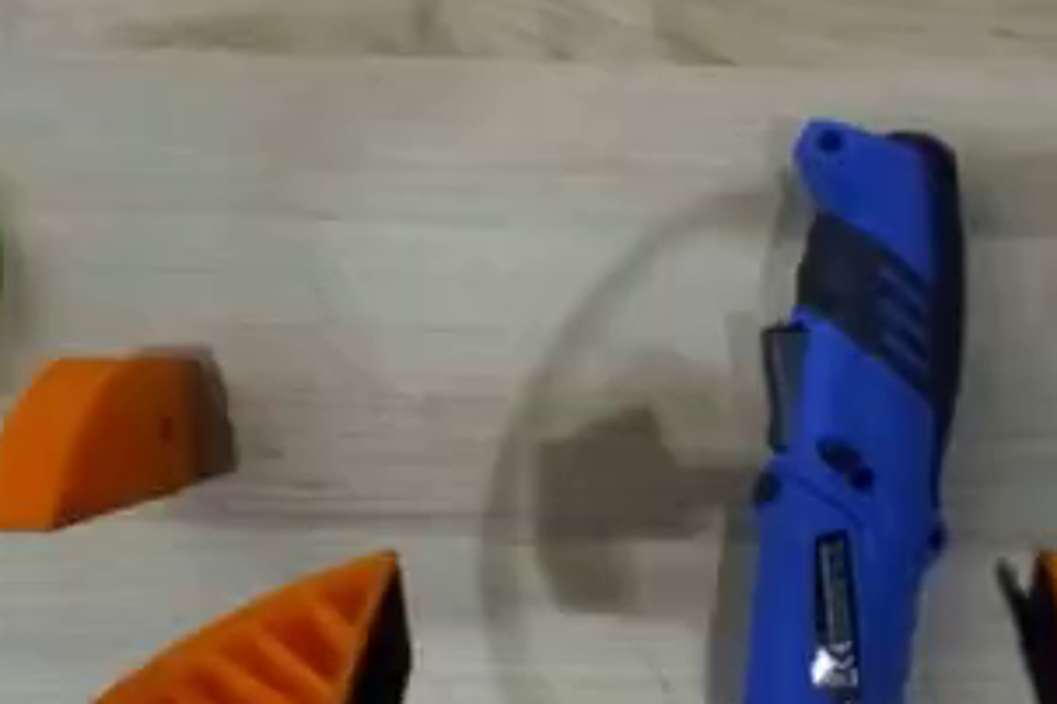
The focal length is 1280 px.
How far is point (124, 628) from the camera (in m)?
0.389
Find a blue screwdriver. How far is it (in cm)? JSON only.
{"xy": [841, 513], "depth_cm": 34.2}
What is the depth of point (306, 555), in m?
0.387
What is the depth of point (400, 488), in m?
0.382
